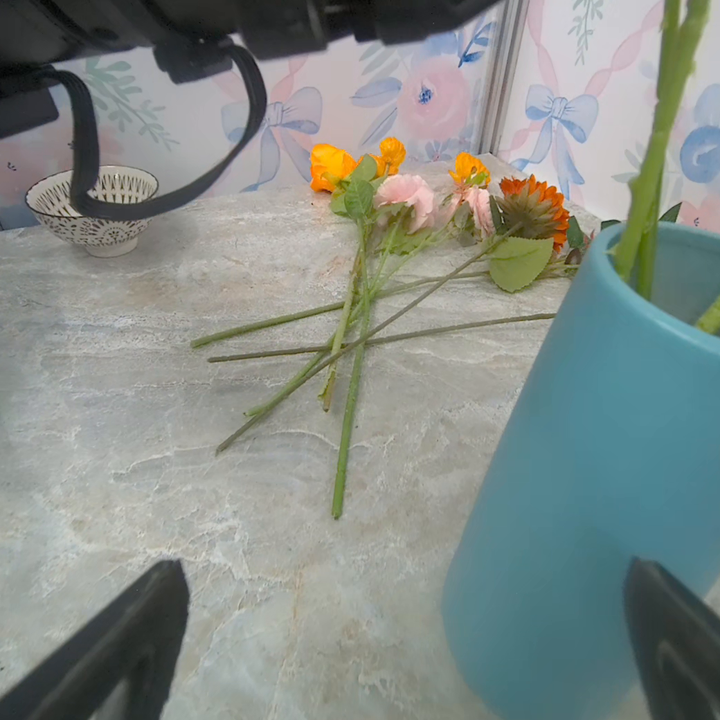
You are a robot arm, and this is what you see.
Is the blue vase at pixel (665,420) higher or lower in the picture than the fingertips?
higher

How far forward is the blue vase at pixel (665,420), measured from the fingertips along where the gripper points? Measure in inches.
1.3

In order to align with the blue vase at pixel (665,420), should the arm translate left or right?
right

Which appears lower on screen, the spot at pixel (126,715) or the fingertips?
the spot at pixel (126,715)

